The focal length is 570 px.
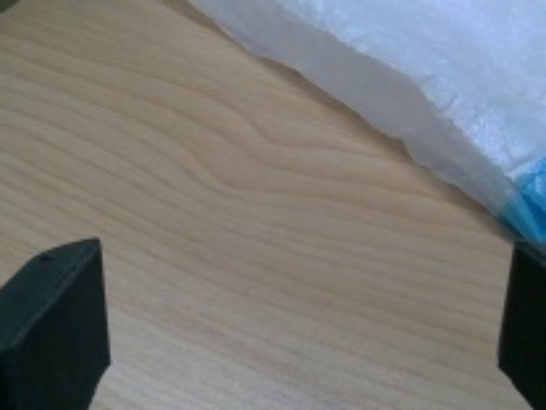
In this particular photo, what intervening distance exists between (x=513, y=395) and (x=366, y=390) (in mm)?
35

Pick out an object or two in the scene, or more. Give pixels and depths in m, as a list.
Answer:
- bag [539,45]: 0.236 m

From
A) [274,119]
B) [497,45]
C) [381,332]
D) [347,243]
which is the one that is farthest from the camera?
[497,45]

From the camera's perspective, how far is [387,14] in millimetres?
250

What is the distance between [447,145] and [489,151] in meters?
0.013

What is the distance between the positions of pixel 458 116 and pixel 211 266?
88 millimetres

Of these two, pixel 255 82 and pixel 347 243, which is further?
pixel 255 82

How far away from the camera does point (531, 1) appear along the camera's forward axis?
0.855 ft

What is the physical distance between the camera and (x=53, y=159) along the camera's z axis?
0.188m

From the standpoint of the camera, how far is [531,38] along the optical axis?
24.0 cm

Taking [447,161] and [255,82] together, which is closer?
[447,161]

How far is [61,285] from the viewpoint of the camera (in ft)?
0.261

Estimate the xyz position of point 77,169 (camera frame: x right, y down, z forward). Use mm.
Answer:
(-64, -11, 185)

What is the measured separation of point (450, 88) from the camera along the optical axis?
183 millimetres

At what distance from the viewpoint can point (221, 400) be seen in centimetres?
13.2

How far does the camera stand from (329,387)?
135 millimetres

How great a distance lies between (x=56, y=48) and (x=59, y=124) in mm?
49

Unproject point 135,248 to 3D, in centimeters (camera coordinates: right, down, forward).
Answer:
(-4.0, 1.3, 16.3)
